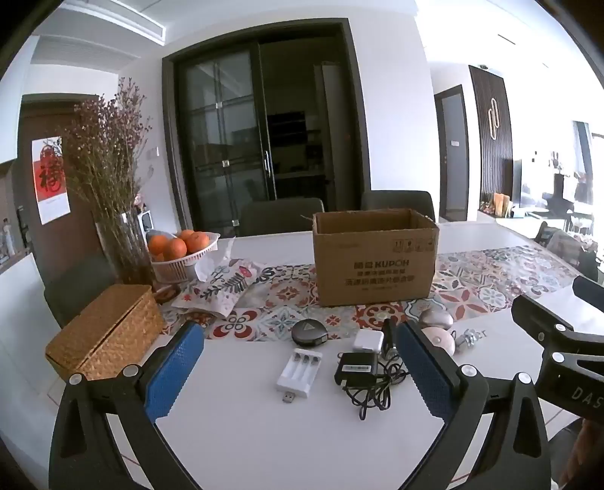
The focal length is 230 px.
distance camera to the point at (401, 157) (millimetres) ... 1480
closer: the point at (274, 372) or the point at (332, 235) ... point at (274, 372)
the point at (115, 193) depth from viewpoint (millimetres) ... 386
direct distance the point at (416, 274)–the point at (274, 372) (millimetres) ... 305
